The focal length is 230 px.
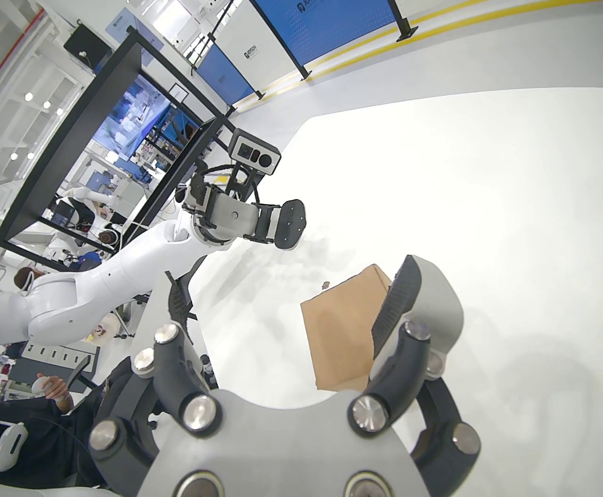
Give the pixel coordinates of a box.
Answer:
(337, 338)

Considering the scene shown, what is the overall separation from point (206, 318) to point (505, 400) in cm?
46.8

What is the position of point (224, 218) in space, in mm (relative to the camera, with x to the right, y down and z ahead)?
(-90, -29, 272)

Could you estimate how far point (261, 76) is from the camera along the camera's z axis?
232.1cm

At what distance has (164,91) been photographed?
2.918 ft

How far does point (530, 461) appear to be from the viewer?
13.7cm

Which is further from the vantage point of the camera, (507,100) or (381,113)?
(381,113)

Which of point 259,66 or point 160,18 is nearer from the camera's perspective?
point 259,66

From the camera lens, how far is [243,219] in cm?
28.5

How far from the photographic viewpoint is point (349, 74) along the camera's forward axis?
5.082 ft

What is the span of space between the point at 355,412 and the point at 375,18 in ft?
6.675

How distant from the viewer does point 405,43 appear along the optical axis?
51.99 inches

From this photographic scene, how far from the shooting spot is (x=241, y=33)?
201.8 cm

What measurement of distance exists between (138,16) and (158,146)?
1504mm

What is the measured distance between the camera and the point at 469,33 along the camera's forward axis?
1.043 meters

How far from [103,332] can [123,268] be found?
1810 millimetres

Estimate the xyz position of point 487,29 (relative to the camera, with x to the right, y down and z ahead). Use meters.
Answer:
(0.903, -1.030, 0.983)

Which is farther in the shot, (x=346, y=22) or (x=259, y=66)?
(x=259, y=66)
